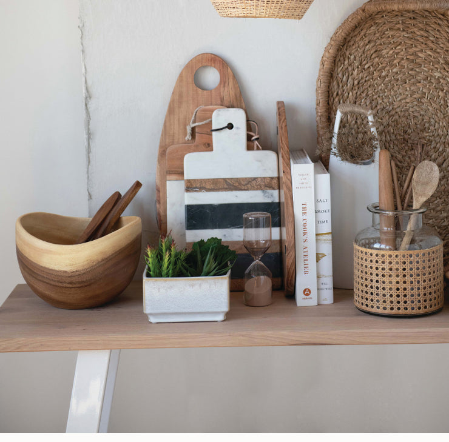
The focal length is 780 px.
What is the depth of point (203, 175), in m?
1.40
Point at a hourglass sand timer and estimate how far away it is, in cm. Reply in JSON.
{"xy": [256, 250], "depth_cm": 133.5}
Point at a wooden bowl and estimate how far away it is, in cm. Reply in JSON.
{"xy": [74, 261], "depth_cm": 127.7}
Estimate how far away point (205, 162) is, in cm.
139.6
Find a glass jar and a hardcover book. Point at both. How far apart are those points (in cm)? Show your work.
Glass jar: pixel (397, 265), depth ≈ 126.2 cm
Hardcover book: pixel (304, 228), depth ≈ 133.2 cm
Gap across the image ≈ 15.4 cm
Depth gap = 133.2 - 126.2 = 7.0 cm
Total distance = √(gap across the image² + depth gap²) = √(15.4² + 7.0²) = 16.9 cm
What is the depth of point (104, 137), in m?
1.47
